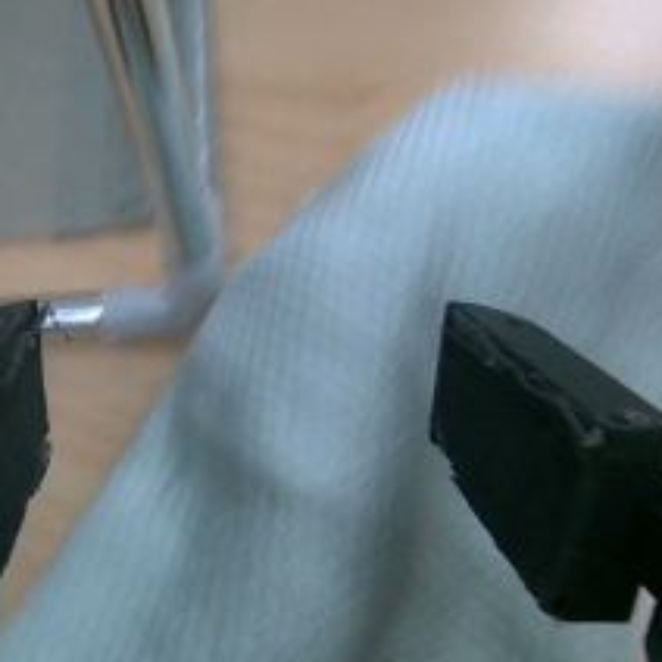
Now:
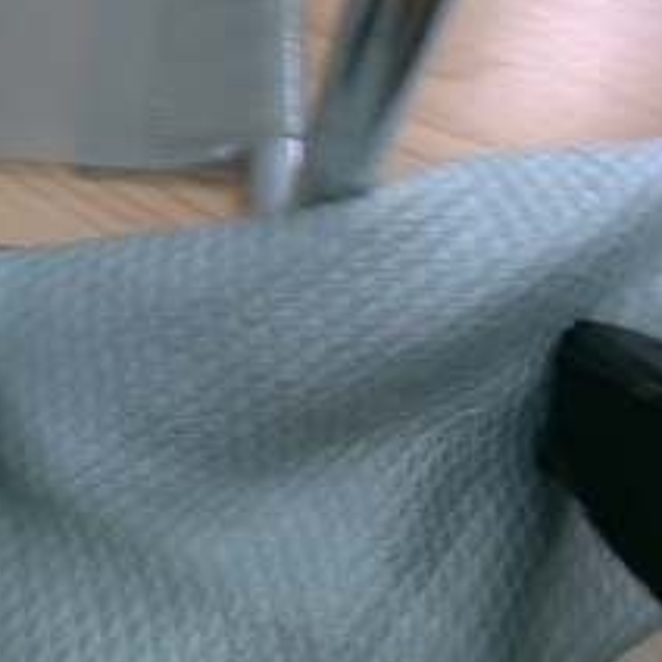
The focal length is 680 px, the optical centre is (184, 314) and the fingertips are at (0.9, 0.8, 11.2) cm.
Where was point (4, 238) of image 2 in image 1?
[13, 293]
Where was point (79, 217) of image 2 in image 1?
[64, 270]
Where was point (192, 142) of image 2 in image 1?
[125, 206]
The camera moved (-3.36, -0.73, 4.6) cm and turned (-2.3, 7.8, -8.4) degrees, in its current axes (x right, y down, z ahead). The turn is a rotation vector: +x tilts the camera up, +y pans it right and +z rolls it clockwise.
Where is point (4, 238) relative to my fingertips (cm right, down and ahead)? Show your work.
Same point in image 1: (13, 293)
Lens distortion: small
With the camera's turn undone = (13, 293) rotated by (2.3, -7.8, 8.4) degrees = (-83, 231)
Shift in x = -83 - 4 = -87 px
Pixels from centre = -83 - 184 = -267 px
Depth = (focal length × move right - pixels from centre × move ahead) / shift = (680 × (-3.36) - (-267) × 4.6) / (-87) = (-2284.8 - (-1228.2)) / (-87) = -1056.6 / (-87) = 12.1 cm
Right of the camera = (x - centre x) × depth / focal length = (4 - 184) × 12.1 / 680 = -3.2 cm
Down from the camera = (y - centre y) × depth / focal length = (238 - 314) × 12.1 / 680 = -1.4 cm
Offset = (right, down, depth) - fingertips = (-3.2, -1.4, 12.1) - (0.9, 0.8, 11.2) = (-4.1, -2.2, 0.9) cm
If I closed now, would that point be between the fingertips? maybe
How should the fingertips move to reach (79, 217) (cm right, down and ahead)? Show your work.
Same point in image 1: (64, 270)
Lens distortion: small
With the camera's turn undone = (64, 270) rotated by (2.3, -7.8, 8.4) degrees = (-25, 216)
Shift in x = -25 - 79 = -104 px
Pixels from centre = -25 - 184 = -209 px
Depth = (focal length × move right - pixels from centre × move ahead) / shift = (680 × (-3.36) - (-209) × 4.6) / (-104) = (-2284.8 - (-961.4)) / (-104) = -1323.4 / (-104) = 12.7 cm
Right of the camera = (x - centre x) × depth / focal length = (79 - 184) × 12.7 / 680 = -2.0 cm
Down from the camera = (y - centre y) × depth / focal length = (217 - 314) × 12.7 / 680 = -1.8 cm
Offset = (right, down, depth) - fingertips = (-2.0, -1.8, 12.7) - (0.9, 0.8, 11.2) = (-2.9, -2.6, 1.5) cm
If I closed now, would that point be between the fingertips? no
